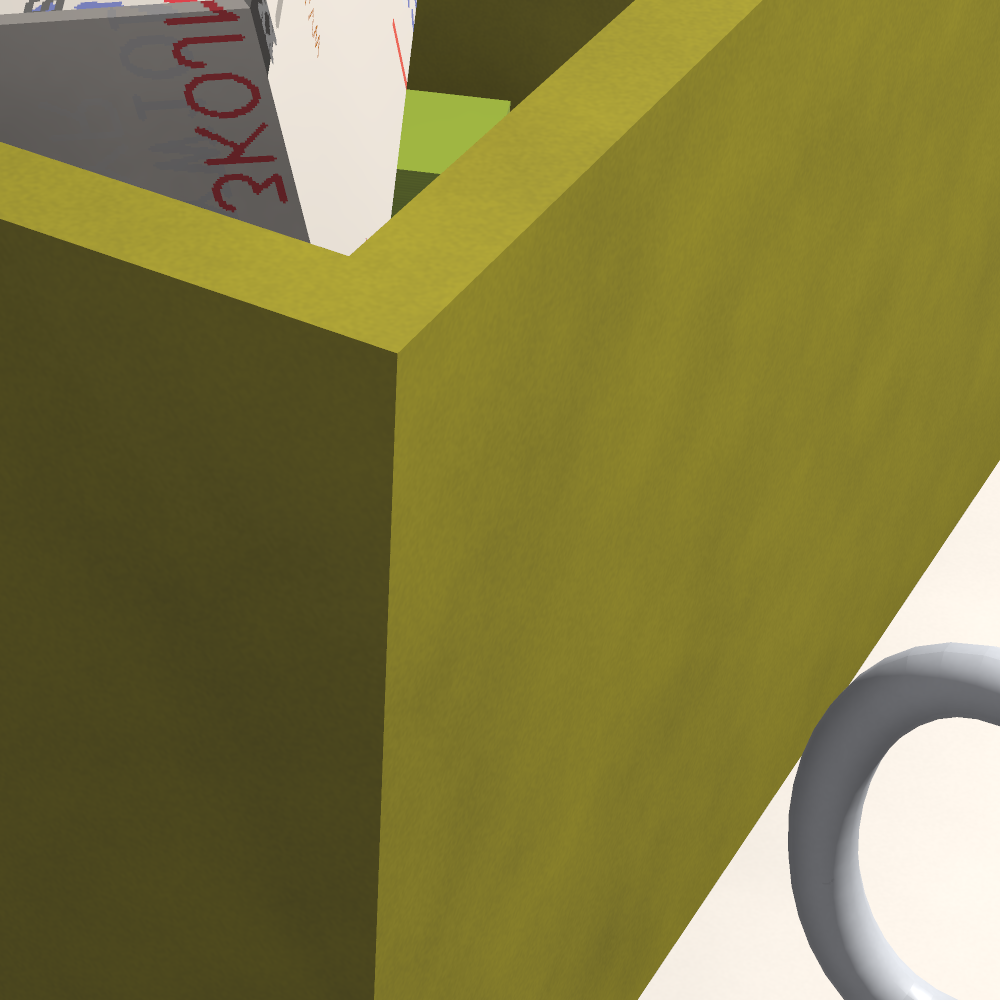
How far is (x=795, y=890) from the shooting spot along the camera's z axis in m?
0.400

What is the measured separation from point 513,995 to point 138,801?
0.072 m

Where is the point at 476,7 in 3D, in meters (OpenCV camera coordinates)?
(-0.005, -0.105, 0.607)

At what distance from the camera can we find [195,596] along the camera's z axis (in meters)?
0.310

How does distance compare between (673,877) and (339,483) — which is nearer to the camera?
(339,483)

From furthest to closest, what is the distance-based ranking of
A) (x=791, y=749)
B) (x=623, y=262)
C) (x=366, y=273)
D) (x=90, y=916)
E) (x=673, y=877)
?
1. (x=791, y=749)
2. (x=673, y=877)
3. (x=90, y=916)
4. (x=623, y=262)
5. (x=366, y=273)

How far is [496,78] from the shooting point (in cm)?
61.4

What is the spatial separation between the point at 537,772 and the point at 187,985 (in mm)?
51

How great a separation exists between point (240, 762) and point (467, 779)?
3.0 cm

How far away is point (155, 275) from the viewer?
0.946ft

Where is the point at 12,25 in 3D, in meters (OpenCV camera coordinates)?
(-0.054, -0.052, 0.315)

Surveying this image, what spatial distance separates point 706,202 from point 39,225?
0.091m

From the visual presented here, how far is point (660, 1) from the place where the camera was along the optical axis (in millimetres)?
342

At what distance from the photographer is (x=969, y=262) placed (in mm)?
486

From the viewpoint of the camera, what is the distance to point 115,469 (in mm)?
306

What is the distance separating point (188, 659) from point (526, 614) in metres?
0.043

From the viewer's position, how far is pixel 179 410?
11.68 inches

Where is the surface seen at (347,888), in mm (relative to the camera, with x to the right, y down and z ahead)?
(-17, 44, 324)

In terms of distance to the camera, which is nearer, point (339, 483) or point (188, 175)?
point (339, 483)

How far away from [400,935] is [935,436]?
0.665 feet

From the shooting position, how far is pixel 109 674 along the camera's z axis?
32.4 centimetres

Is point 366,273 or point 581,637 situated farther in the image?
point 581,637

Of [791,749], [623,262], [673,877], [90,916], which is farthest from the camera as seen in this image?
[791,749]
